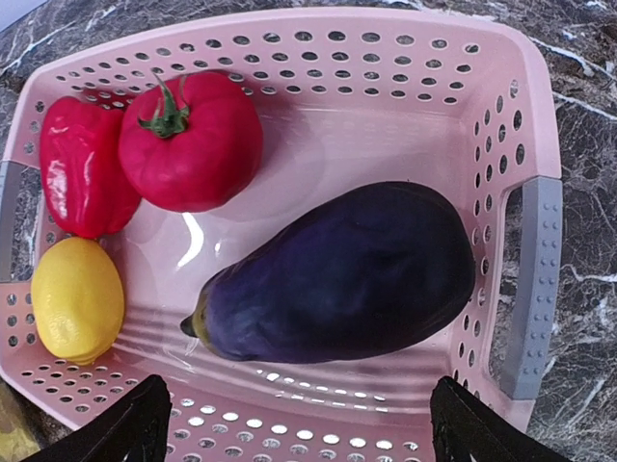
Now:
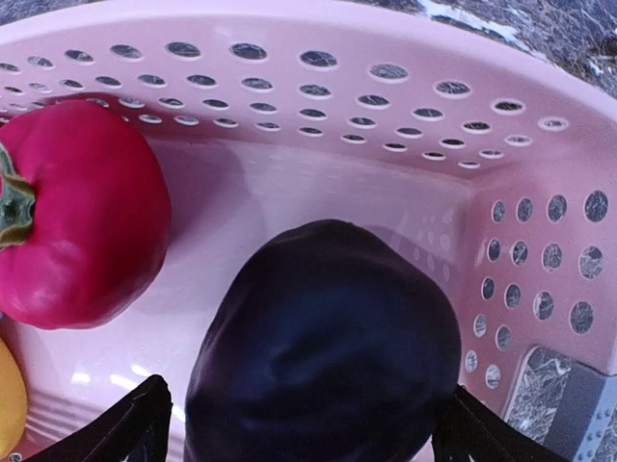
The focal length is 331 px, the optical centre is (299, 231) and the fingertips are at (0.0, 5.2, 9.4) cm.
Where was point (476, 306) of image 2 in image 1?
[474, 196]
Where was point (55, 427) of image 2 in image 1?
[142, 341]
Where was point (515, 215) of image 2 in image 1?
[483, 124]
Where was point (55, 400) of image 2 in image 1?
[147, 312]
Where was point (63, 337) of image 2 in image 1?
[163, 247]
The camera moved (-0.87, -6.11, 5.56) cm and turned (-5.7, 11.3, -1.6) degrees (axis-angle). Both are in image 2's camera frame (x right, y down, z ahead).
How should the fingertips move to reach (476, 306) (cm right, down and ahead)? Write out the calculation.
Match in image 1: (474, 196)
Lens distortion: too large to triangulate
Estimated depth ≈ 11.3 cm
Right of the camera ≈ 6.8 cm
Down from the camera ≈ 2.9 cm
From the fingertips = (right, down, depth) - fingertips = (6.8, 2.9, 11.3) - (0.0, 5.2, 9.4) = (6.8, -2.3, 1.9) cm
If I closed now, would that point be between the fingertips? no
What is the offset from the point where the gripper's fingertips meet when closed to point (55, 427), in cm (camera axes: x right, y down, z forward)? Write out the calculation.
Match in image 1: (142, 341)
Lens distortion: too large to triangulate
Estimated depth ≈ 13.4 cm
Right of the camera ≈ -14.5 cm
Down from the camera ≈ 11.6 cm
From the fingertips = (right, down, depth) - fingertips = (-14.5, 11.6, 13.4) - (0.0, 5.2, 9.4) = (-14.5, 6.4, 4.0) cm
If I closed now, would that point be between the fingertips? no
